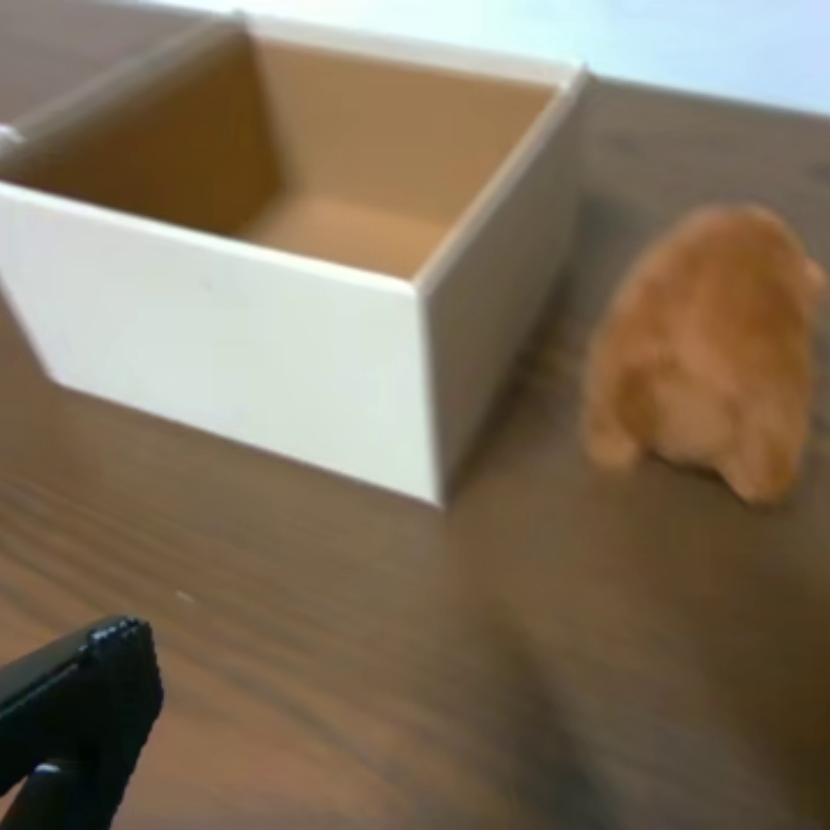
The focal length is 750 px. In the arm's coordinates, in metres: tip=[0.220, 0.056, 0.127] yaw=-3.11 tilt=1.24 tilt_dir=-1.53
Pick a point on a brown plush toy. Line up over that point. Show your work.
Brown plush toy: pixel (699, 381)
Where the gripper would land: below the image
Gap right in the image ≈ 0.065 m
Gap up in the image ≈ 0.150 m
Image right, in the arm's axes = (cos(yaw), sin(yaw)) = (cos(-3.11), sin(-3.11)) = (-1.000, -0.032)
Image up, in the arm's axes = (-sin(yaw), cos(yaw)) = (0.032, -1.000)
Move = gap right × image right + gap up × image up = 0.065 × (-1.000, -0.032) + 0.150 × (0.032, -1.000) = (-0.060, -0.152) m
Target = tip + move = (0.220, 0.056) + (-0.060, -0.152) = (0.160, -0.096) m
Distance to move = √((-0.060)² + (-0.152)²) = 0.163 m
Lined up to begin with (within 0.02 m)? 0.163 ≥ 0.02, so no
